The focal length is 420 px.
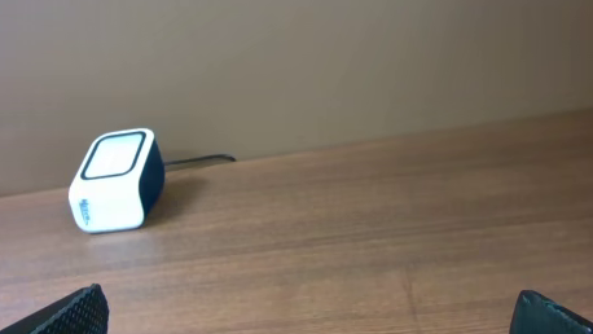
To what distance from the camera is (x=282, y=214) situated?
1.597 feet

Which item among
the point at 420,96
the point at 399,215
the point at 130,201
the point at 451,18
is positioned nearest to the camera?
the point at 399,215

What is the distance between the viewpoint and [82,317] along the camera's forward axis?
0.286 feet

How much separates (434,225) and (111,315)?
0.32 meters

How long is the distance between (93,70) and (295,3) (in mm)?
298

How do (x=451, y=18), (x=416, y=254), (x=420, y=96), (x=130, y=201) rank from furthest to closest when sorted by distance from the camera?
(x=420, y=96) > (x=451, y=18) > (x=130, y=201) > (x=416, y=254)

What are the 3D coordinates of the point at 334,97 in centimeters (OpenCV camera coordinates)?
(5.6, -10.0, 60.3)

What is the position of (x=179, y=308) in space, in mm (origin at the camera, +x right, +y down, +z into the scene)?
(-103, 126, 379)

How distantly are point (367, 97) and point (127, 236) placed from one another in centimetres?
36.5

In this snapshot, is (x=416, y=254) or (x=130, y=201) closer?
(x=416, y=254)

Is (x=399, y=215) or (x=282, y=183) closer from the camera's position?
(x=399, y=215)

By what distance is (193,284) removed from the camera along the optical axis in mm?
404

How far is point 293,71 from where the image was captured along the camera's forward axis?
1.927ft

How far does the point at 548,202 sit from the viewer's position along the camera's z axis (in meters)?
0.42

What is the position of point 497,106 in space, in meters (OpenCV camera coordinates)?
(0.297, -0.089, 0.605)

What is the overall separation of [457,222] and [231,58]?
1.194 feet

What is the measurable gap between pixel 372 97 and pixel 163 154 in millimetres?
326

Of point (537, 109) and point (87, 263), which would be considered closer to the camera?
point (87, 263)

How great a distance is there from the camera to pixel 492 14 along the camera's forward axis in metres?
0.55

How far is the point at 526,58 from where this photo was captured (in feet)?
1.88

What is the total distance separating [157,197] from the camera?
0.56 meters

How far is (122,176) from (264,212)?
17.5cm

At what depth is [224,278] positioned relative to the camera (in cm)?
40.4
